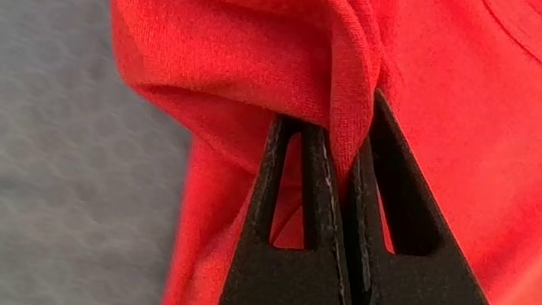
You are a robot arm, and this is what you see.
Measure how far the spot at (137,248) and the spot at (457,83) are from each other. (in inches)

Around 4 inches, point to point.

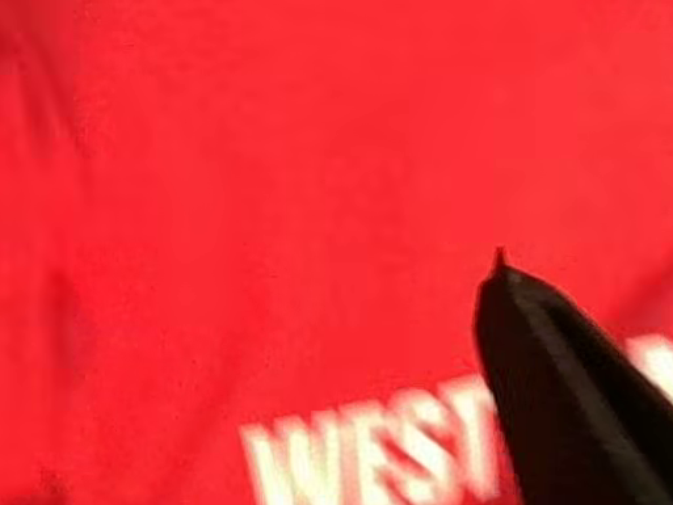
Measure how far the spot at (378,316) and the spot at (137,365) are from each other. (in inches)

Around 2 inches, point to point.

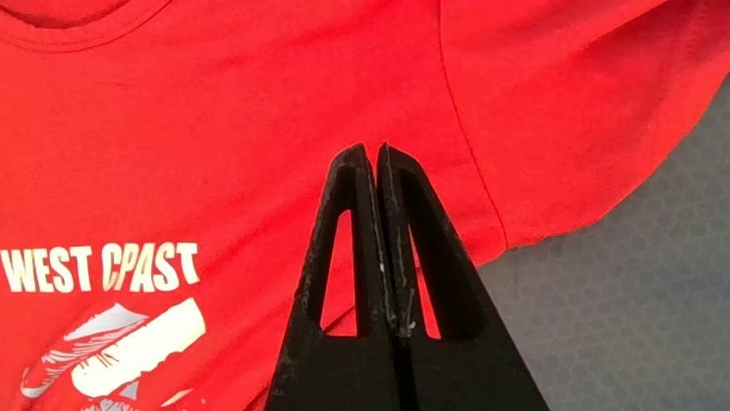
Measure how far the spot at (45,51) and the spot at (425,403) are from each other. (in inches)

Around 12 inches, point to point.

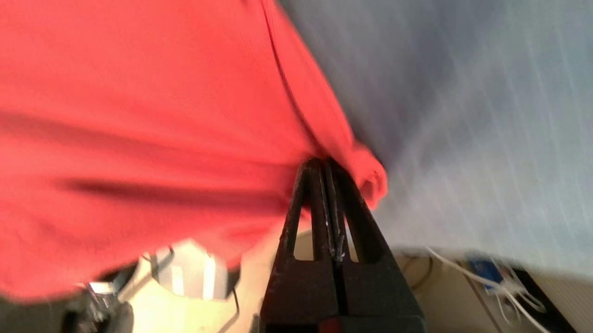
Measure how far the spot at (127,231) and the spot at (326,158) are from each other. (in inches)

Around 4 inches, point to point.

